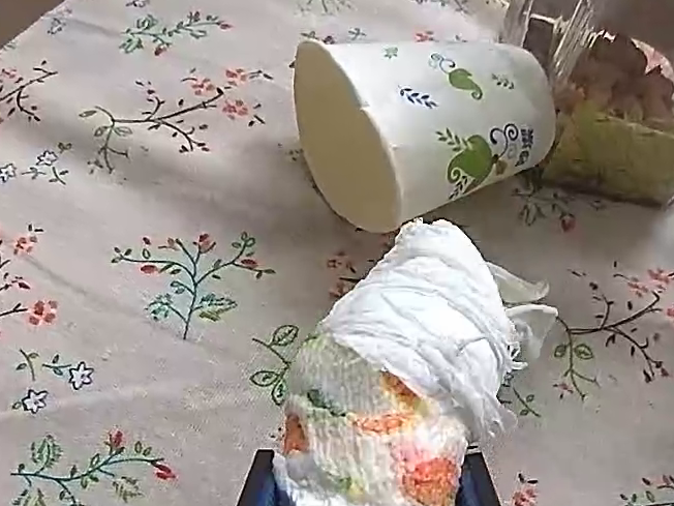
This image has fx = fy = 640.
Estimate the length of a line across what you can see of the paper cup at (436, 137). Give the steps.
Physical span ≈ 9.4 cm
Endpoints: (300, 136), (553, 138)
Apparent span = √((553 − 300)² + (138 − 136)²) = 253 px
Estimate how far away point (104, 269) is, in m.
0.216
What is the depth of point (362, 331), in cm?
11.2
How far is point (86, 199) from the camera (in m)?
0.230
